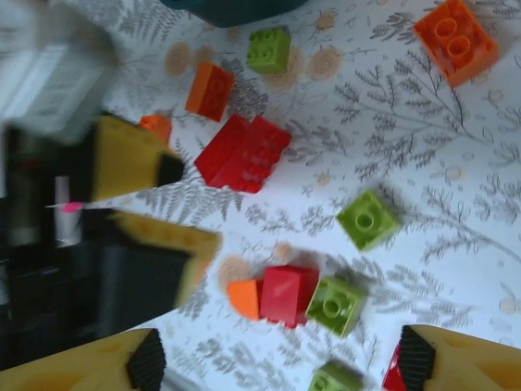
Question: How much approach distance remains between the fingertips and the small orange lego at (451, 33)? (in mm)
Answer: 184

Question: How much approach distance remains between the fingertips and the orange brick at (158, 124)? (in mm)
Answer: 318

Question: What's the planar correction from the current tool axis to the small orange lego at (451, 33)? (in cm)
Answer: right: 11.1, then up: 7.4

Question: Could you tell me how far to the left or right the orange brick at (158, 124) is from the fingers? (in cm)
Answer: left: 12.6

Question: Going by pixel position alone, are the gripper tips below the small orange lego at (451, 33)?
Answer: yes

